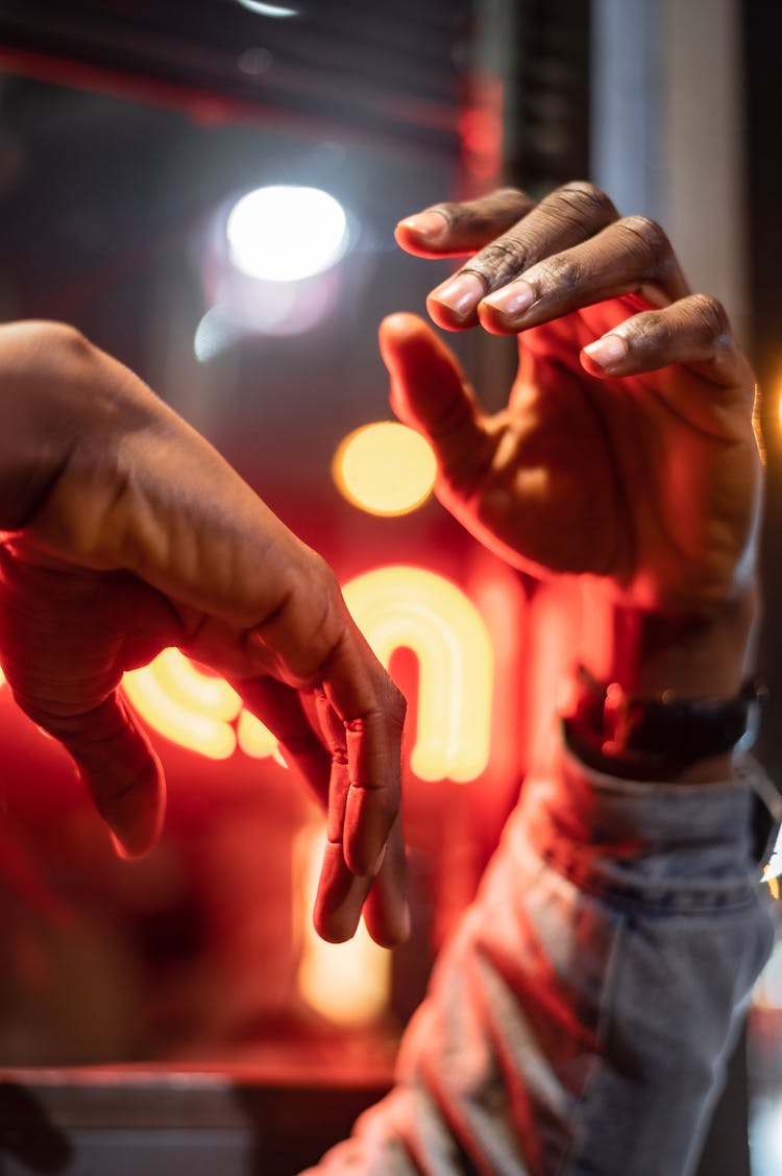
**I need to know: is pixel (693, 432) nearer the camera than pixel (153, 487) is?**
no

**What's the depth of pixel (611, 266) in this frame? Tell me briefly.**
The picture puts pixel (611, 266) at a depth of 13.5 inches.

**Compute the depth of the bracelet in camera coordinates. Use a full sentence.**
The distance from the camera to the bracelet is 16.6 inches.

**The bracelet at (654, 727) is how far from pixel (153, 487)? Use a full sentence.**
The bracelet at (654, 727) lies at a distance from pixel (153, 487) of about 8.1 inches.

